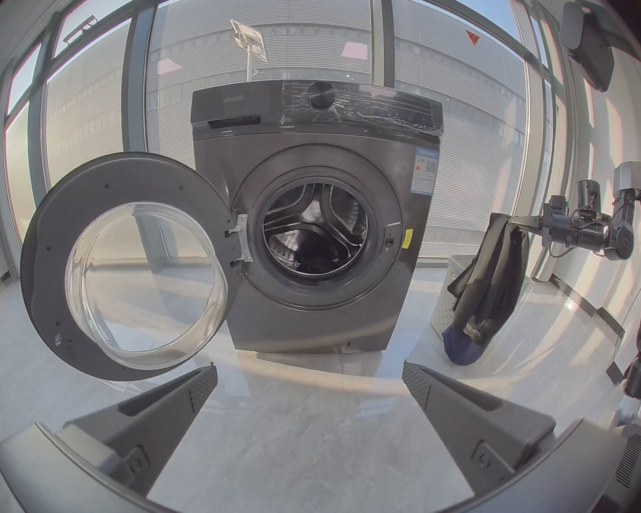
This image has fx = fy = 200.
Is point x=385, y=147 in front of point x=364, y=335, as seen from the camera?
yep
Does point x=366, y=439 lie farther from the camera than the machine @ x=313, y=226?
nope
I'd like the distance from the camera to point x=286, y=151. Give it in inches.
15.9 inches
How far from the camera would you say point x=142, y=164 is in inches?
8.9 inches
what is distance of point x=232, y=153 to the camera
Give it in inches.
15.3 inches
